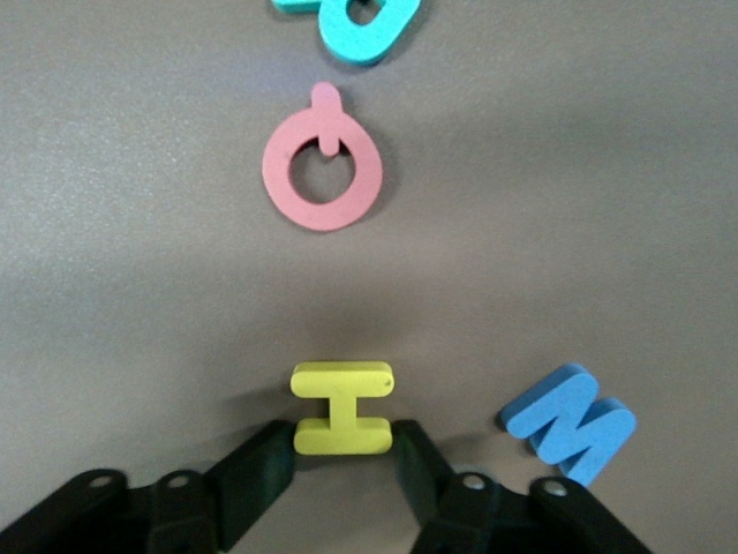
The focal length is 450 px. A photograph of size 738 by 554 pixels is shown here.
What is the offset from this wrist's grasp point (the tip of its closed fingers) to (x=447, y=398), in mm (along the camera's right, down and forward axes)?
(35, -24, -17)

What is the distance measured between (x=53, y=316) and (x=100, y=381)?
0.96 inches

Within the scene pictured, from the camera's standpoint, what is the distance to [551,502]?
4.06 inches

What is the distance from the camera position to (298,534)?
0.518 ft

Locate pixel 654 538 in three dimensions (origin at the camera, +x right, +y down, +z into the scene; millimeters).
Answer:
(104, 95, 164)

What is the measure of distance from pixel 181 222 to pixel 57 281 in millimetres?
43

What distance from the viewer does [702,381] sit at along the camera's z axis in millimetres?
149

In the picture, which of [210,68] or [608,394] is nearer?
[210,68]

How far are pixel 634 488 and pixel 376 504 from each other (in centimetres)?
9.3

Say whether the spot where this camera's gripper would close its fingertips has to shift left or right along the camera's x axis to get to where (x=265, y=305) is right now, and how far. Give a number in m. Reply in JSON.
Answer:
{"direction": "left", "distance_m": 0.022}

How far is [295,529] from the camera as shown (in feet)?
0.516

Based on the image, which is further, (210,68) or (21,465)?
(21,465)

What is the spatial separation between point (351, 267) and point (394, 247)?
14 millimetres

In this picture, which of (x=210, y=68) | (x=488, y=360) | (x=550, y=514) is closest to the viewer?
(x=550, y=514)

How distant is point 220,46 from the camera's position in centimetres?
11.9

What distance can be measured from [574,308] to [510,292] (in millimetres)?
22

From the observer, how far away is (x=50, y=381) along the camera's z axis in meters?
0.141

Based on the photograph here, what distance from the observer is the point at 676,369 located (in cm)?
14.8

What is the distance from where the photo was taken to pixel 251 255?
5.25 inches

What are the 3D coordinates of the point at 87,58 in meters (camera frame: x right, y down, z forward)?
(-0.077, -0.060, 0.119)

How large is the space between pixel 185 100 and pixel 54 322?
79 millimetres

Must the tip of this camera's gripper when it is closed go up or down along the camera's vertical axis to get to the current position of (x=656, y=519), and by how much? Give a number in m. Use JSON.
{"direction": "down", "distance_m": 0.025}

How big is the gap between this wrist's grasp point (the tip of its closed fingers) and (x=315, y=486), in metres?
0.017

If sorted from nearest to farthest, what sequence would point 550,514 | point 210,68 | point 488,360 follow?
point 550,514
point 210,68
point 488,360

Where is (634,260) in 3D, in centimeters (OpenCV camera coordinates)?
(8.1, -0.7, 13.8)

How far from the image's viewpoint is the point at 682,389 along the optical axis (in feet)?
0.490
